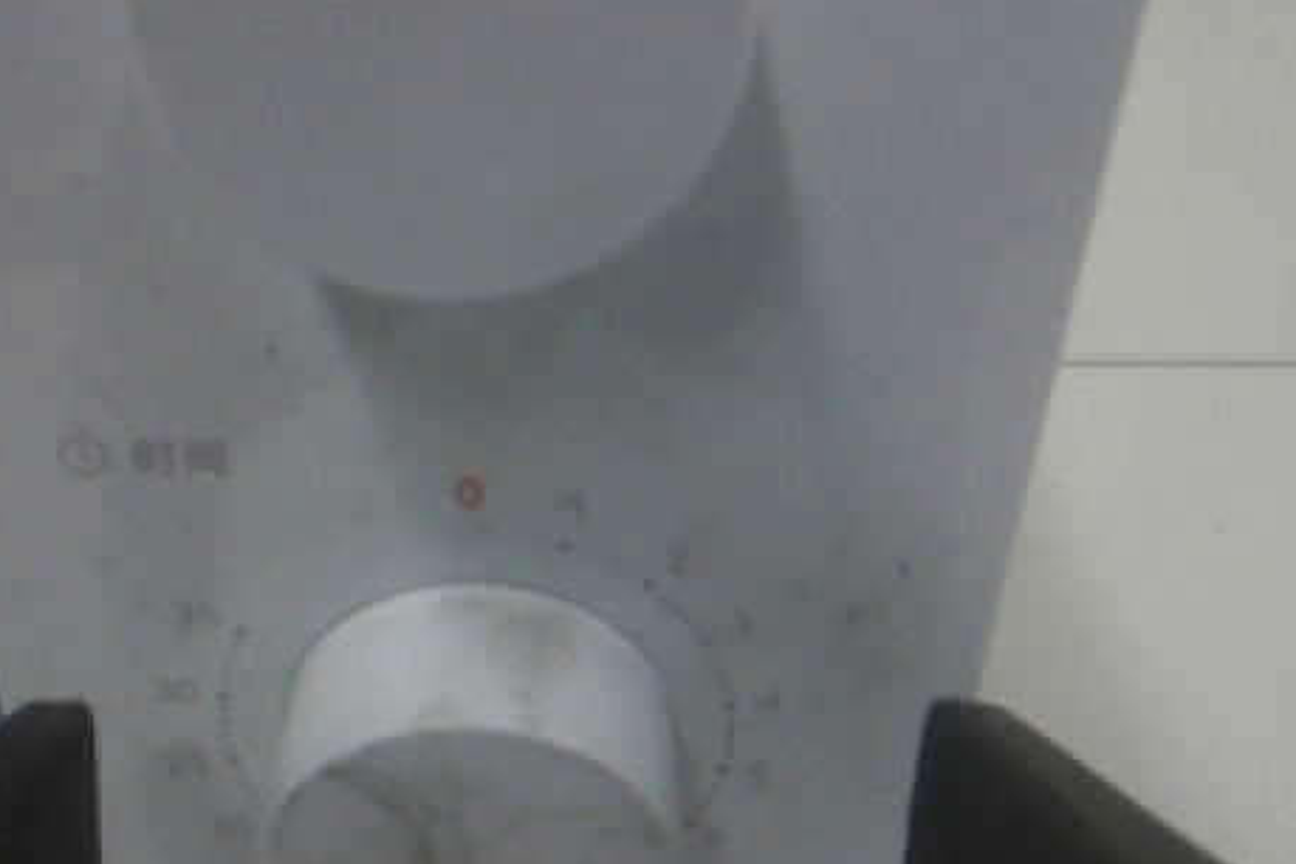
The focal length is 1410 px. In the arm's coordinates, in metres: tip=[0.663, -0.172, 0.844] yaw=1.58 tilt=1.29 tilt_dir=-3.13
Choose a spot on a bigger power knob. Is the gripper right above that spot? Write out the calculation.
Bigger power knob: at (441, 35)
Spot straight below the gripper: (510, 799)
Error right in the picture ~ -0.005 m
Error up in the picture ~ 0.002 m
Picture right, in the arm's axes = (cos(yaw), sin(yaw)) = (cos(1.58), sin(1.58)) = (-0.009, 1.000)
Picture up, in the arm's axes = (-sin(yaw), cos(yaw)) = (-1.000, -0.009)
Move = error right * picture right + error up * picture up = -0.005 * (-0.009, 1.000) + 0.002 * (-1.000, -0.009) = (-0.002, -0.005) m
Target = tip + move = (0.663, -0.172) + (-0.002, -0.005) = (0.661, -0.177) m
Distance to move = sqrt((-0.002)**2 + (-0.005)**2) = 0.005 m
Lined up (within 0.02 m)? 0.005 < 0.02, so yes
